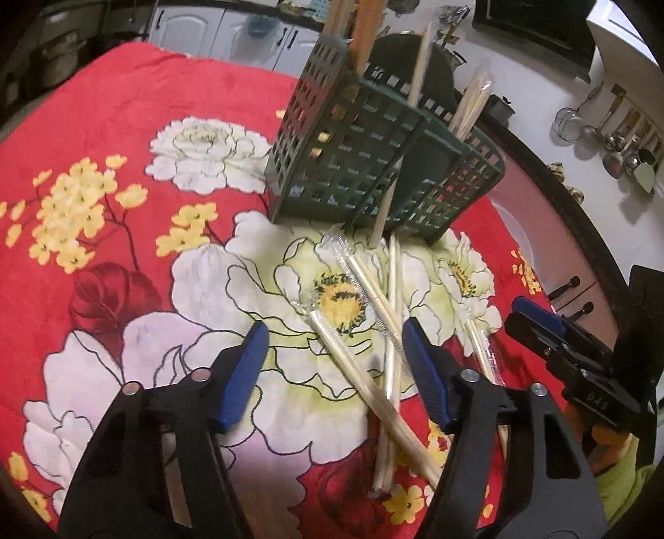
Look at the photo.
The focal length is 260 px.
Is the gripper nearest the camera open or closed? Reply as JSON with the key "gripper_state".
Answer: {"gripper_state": "open"}
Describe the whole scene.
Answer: A table in a kitchen is covered with a red cloth printed with large white flowers and smaller yellow ones, and a dark green perforated basket and several chopsticks, some in clear wrappers, are on it. Black gripper fingers with blue pads reach in from the bottom, and a similar device is visible at the right. Cabinets, a dark countertop and hanging utensils can be seen in the background.
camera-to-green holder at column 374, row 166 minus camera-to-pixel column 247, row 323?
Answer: Roughly 1.5 inches
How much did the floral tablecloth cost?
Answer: I can't tell the tablecloth's price from the photo.
